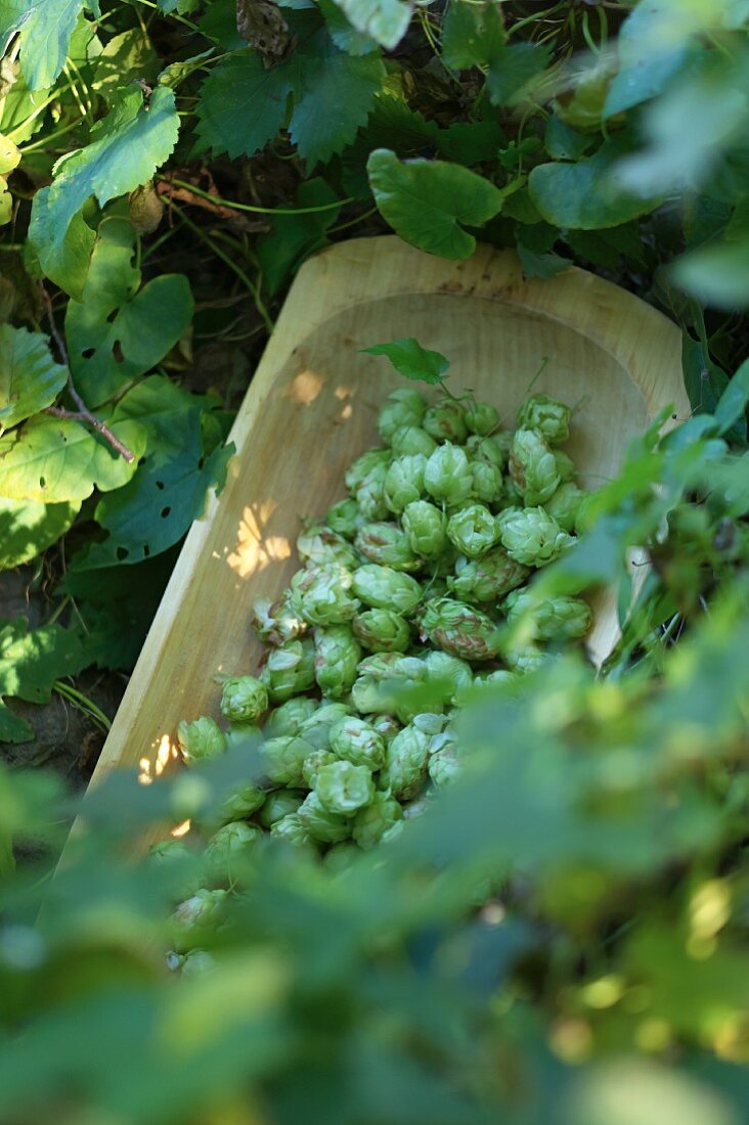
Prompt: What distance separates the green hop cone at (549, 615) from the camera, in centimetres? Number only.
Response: 67.7

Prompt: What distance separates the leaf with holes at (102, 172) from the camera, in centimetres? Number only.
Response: 67.7

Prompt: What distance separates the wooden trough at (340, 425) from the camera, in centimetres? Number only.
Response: 78.7

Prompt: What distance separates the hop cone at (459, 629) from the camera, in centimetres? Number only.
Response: 69.5

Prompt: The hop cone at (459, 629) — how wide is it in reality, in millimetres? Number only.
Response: 23

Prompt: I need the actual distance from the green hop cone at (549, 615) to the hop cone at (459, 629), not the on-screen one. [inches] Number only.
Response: 1.7

